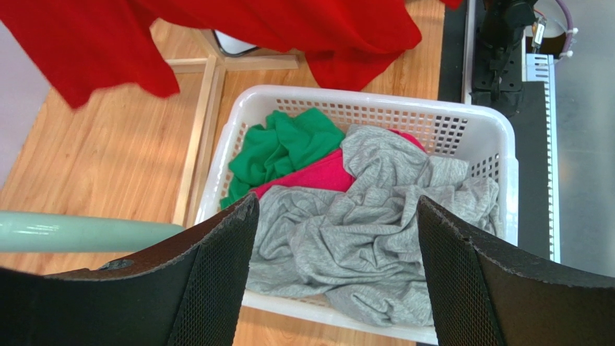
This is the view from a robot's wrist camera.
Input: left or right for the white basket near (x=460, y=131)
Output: right
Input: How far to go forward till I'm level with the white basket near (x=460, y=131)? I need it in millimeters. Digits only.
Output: 225
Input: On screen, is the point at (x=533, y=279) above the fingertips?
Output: no
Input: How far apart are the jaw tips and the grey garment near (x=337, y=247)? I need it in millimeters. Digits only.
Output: 214
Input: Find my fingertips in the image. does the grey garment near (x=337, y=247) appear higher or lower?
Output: lower
